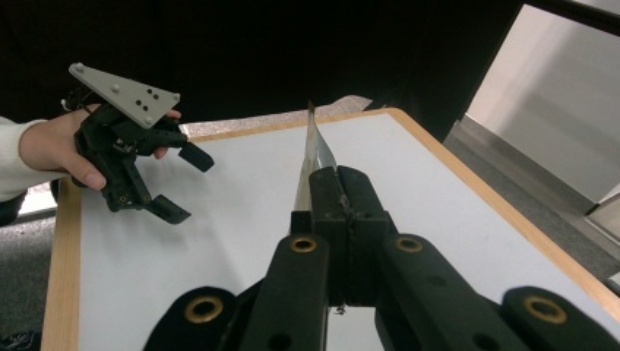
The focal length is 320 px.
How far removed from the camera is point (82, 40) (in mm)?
933

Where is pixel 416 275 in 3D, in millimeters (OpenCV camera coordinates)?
(20, 19, 61)

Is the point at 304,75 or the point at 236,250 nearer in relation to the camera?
the point at 236,250

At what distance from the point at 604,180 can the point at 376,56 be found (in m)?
1.09

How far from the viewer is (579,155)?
1.39 m

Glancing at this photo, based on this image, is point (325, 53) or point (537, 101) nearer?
point (325, 53)

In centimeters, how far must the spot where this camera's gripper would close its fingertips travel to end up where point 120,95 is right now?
24.4

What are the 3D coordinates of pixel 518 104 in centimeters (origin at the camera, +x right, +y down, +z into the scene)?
(103.4, -35.0, 156.3)

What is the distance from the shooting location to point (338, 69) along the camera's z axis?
1364 mm

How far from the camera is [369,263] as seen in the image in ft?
0.27

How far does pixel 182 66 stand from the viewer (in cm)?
111.0

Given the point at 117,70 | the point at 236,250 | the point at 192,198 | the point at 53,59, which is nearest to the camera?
the point at 236,250

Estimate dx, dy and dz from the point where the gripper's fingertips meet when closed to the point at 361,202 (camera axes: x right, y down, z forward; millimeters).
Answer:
(6, 1, -23)

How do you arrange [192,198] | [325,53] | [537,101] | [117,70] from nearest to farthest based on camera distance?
[192,198]
[117,70]
[325,53]
[537,101]

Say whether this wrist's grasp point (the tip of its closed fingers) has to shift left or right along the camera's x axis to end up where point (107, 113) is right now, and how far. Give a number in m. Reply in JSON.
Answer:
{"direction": "left", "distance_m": 0.189}

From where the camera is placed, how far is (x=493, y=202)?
0.48 m

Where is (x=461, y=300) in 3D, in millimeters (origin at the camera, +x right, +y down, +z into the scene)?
(26, 21, 54)

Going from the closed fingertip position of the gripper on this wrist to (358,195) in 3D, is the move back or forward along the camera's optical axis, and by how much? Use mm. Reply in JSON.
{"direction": "back", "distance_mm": 19}

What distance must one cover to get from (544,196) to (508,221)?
4.339 ft

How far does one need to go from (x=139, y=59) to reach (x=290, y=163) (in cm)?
86.5

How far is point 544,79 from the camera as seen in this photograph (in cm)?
143.4

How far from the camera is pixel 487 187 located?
50.3 centimetres

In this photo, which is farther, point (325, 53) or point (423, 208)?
point (325, 53)

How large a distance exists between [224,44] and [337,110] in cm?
66.6

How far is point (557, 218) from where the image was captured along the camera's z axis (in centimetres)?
139.7

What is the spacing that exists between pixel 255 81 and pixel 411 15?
27.32 inches

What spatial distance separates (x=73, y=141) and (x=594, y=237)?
5.890ft
